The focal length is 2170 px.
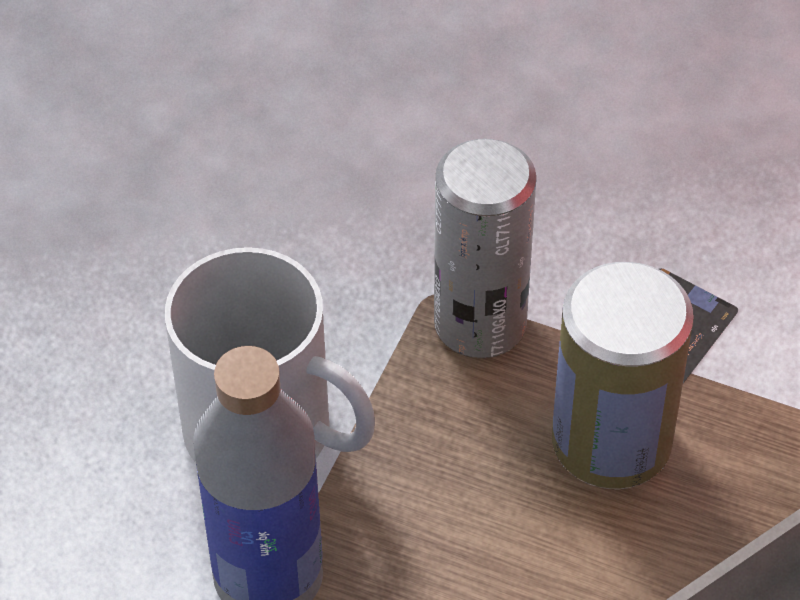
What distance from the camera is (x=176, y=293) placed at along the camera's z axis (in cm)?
112.5

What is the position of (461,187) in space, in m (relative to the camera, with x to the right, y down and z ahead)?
(0.032, -0.059, 1.127)

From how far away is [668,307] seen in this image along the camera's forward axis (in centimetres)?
109.4

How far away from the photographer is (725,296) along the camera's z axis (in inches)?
49.29

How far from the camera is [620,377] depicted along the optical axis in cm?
108.6

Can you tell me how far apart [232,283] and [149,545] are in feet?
0.480

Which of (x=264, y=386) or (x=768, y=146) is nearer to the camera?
(x=264, y=386)

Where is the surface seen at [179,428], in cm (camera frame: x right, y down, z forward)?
(-12.2, 7.1, 119.8)

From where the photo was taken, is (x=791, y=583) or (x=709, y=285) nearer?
(x=791, y=583)

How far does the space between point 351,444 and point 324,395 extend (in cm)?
3.3

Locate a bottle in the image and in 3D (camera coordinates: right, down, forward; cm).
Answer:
(258, 484), at (-6.7, 8.7, 102.3)

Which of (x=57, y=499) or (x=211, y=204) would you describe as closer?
(x=57, y=499)

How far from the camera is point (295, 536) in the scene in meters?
1.070

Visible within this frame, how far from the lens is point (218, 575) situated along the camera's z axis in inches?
43.70

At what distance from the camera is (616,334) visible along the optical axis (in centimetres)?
108.3

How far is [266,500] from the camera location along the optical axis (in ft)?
3.390

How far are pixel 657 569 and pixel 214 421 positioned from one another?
10.56 inches

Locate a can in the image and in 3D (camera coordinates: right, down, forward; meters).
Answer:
(483, 246), at (0.044, -0.028, 1.141)

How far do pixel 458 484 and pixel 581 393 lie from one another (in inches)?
4.02
